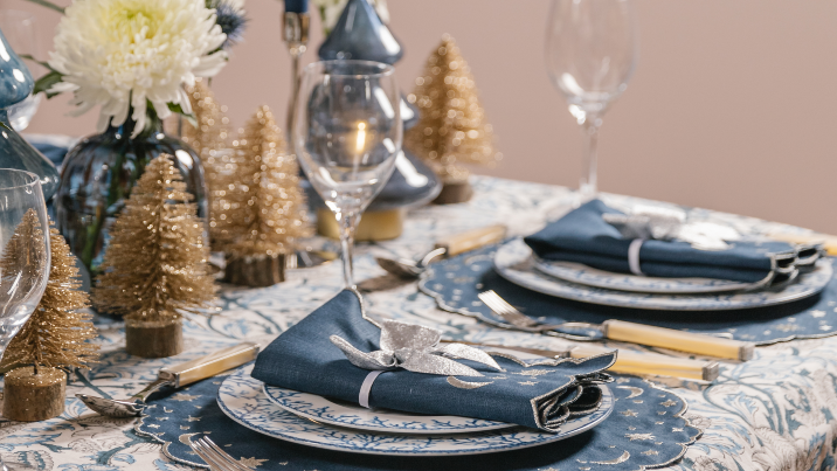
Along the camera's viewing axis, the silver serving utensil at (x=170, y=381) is 5 ft out.
